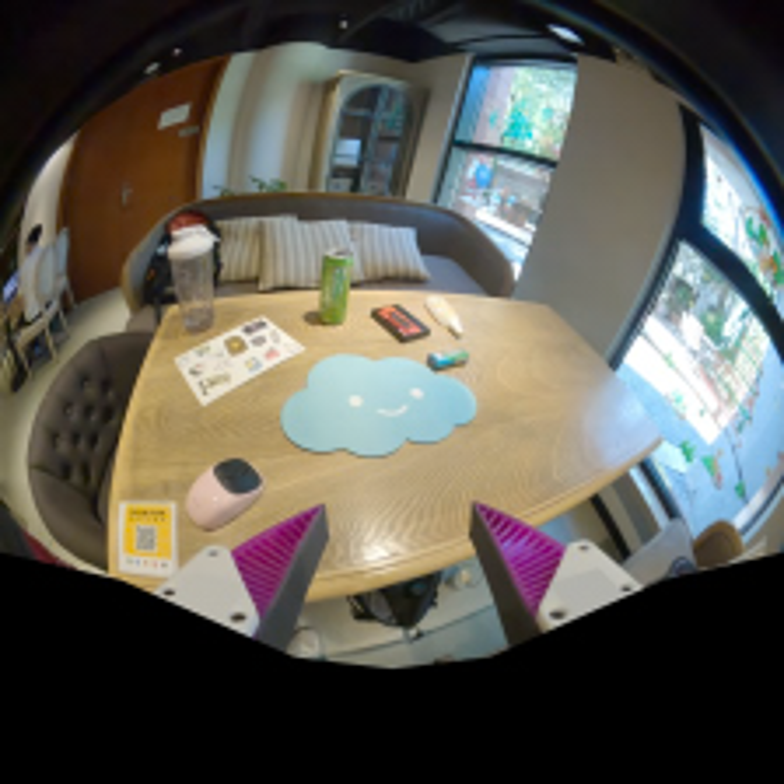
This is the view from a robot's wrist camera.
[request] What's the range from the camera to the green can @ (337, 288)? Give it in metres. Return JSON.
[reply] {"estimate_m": 0.555}
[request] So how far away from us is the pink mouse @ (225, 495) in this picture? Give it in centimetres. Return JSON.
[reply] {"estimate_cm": 29.1}
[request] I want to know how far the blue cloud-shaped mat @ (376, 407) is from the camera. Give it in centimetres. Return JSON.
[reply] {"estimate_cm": 46.7}
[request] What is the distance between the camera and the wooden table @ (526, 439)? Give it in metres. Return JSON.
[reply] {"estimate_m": 0.476}
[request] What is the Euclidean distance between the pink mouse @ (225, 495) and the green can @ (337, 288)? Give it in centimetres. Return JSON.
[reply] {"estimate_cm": 41.6}
